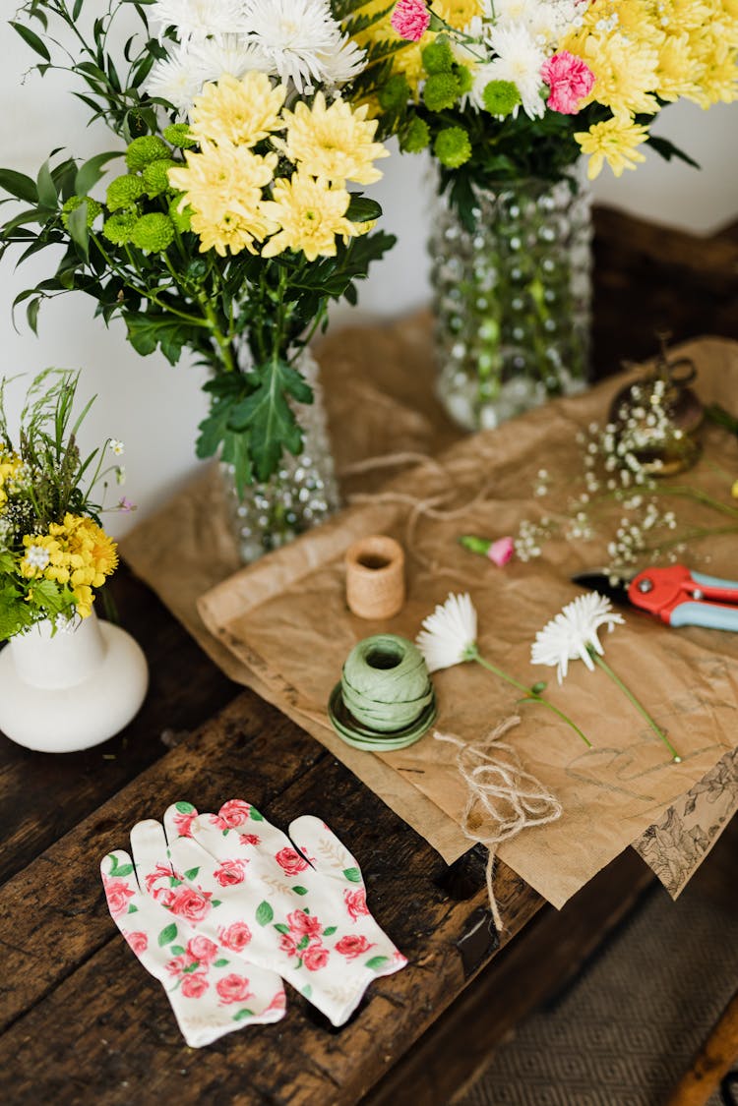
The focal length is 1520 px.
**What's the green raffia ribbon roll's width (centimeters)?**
~7.3cm

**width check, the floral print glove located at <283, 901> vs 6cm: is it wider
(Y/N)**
Y

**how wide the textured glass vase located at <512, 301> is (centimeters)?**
~14.5cm

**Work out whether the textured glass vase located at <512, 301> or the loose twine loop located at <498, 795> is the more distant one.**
the textured glass vase

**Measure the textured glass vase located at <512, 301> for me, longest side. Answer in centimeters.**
~23.3cm

